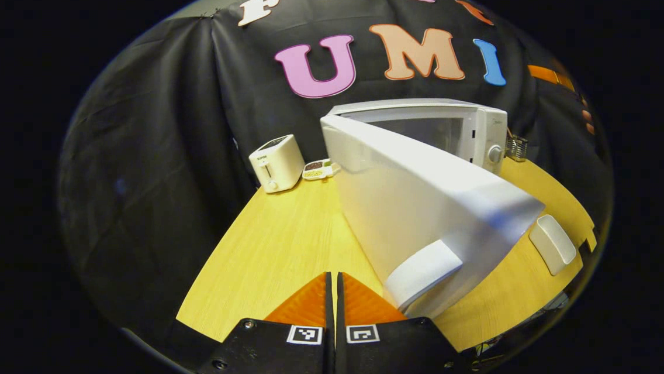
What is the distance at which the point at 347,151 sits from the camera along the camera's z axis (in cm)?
22.4

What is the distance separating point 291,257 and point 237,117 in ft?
2.20

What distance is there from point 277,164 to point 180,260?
1.646ft

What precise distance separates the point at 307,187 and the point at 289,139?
201 millimetres

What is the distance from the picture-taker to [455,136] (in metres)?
0.33

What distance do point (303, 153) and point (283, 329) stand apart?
741 mm

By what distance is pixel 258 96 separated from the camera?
2.089 feet

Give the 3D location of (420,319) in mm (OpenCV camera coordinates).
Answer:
(44, 73, 62)

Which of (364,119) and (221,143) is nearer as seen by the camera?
(364,119)

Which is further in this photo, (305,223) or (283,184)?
(283,184)

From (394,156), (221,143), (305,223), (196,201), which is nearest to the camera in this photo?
(394,156)

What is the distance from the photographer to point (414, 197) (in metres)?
0.11

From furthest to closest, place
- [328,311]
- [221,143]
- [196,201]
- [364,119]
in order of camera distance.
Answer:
[221,143] → [196,201] → [364,119] → [328,311]

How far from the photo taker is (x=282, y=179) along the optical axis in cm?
55.0

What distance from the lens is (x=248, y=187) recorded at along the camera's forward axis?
799 mm

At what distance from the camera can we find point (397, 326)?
59 mm

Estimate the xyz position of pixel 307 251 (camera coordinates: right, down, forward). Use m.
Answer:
(-0.047, 0.137, 0.331)

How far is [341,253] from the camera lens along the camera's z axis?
313 millimetres

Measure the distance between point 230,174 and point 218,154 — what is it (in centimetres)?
10.9

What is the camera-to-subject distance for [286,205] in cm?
49.7

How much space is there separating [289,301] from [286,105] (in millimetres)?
739

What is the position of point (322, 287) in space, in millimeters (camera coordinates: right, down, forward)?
(-7, 77, 111)

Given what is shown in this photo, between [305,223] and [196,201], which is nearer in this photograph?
[305,223]
